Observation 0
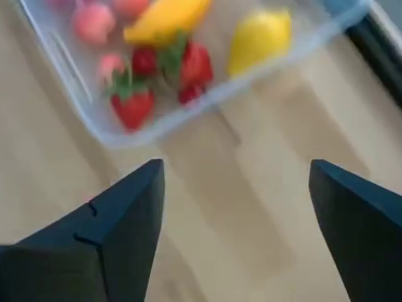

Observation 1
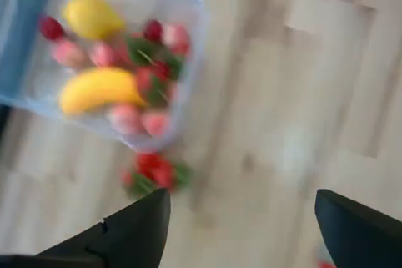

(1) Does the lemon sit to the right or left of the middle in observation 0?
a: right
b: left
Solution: a
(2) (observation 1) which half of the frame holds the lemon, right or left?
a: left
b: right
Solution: a
